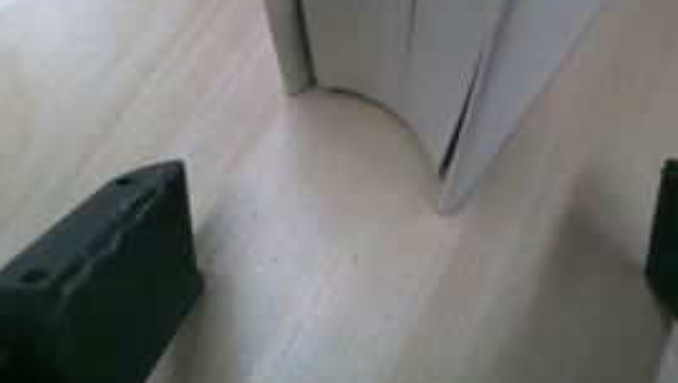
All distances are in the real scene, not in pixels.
- Euclidean distance the point at (316, 157) to the point at (205, 369): 4.6 cm
- the point at (238, 182) camera distance: 11.4 cm
- front-most of the point at (570, 99), the point at (570, 361): the point at (570, 361)
- camera depth of the point at (205, 369): 9.9 cm
- the point at (91, 298) vs the point at (598, 28) farther: the point at (598, 28)
- camera range to the point at (316, 157): 11.6 cm
- the point at (598, 28) distance from the point at (238, 182): 9.1 cm
- distance between the point at (570, 361) and the point at (91, 298): 7.8 cm
